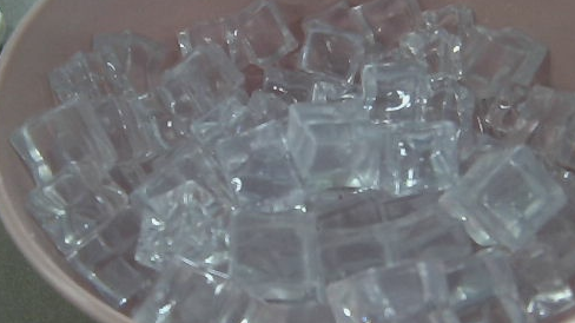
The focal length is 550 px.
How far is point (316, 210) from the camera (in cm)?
16.3
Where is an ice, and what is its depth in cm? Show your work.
Pixel: (272, 245)
Endpoints: (275, 213), (275, 300)
Size in pixels = 300 − 213 = 87 px
Physical size ≈ 2.5 cm
Depth = focal length × physical size ÷ size in pixels = 550 × 2.5 ÷ 87 = 15.8 cm
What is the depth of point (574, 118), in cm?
17.8
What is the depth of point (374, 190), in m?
0.169
